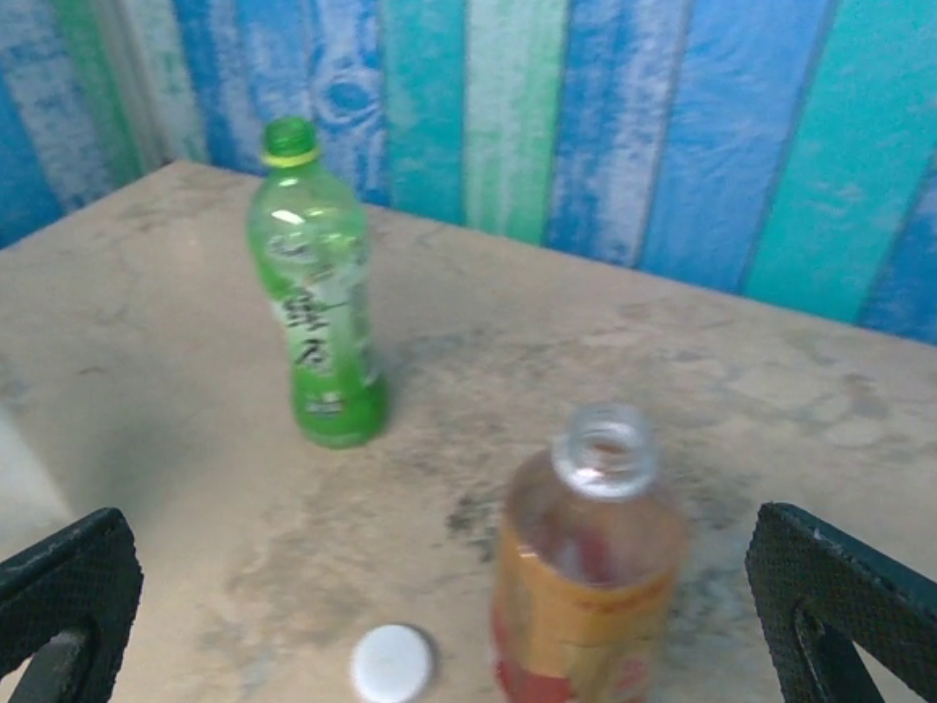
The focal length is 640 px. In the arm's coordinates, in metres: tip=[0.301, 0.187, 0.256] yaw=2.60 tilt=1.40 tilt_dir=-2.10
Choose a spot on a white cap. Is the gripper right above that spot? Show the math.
White cap: pixel (394, 663)
Going straight down, the gripper lands: below the image
Gap right in the image ≈ -0.033 m
Gap up in the image ≈ 0.091 m
Image right, in the arm's axes = (cos(yaw), sin(yaw)) = (cos(2.60), sin(2.60)) = (-0.857, 0.516)
Image up, in the arm's axes = (-sin(yaw), cos(yaw)) = (-0.516, -0.857)
Move = gap right * image right + gap up * image up = -0.033 * (-0.857, 0.516) + 0.091 * (-0.516, -0.857) = (-0.019, -0.095) m
Goal = tip + move = (0.301, 0.187) + (-0.019, -0.095) = (0.282, 0.092) m
Distance to move = sqrt((-0.019)^2 + (-0.095)^2) = 0.097 m
Lined up (within 0.02 m)? 0.097 >= 0.02, so no
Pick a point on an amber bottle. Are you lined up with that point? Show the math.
Amber bottle: pixel (588, 589)
Going straight down, the gripper lands: below the image
Gap right in the image ≈ 0.044 m
Gap up in the image ≈ 0.058 m
Image right, in the arm's axes = (cos(yaw), sin(yaw)) = (cos(2.60), sin(2.60)) = (-0.857, 0.516)
Image up, in the arm's axes = (-sin(yaw), cos(yaw)) = (-0.516, -0.857)
Move = gap right * image right + gap up * image up = 0.044 * (-0.857, 0.516) + 0.058 * (-0.516, -0.857) = (-0.068, -0.027) m
Goal = tip + move = (0.301, 0.187) + (-0.068, -0.027) = (0.233, 0.160) m
Distance to move = sqrt((-0.068)^2 + (-0.027)^2) = 0.073 m
Lined up (within 0.02 m)? 0.073 >= 0.02, so no
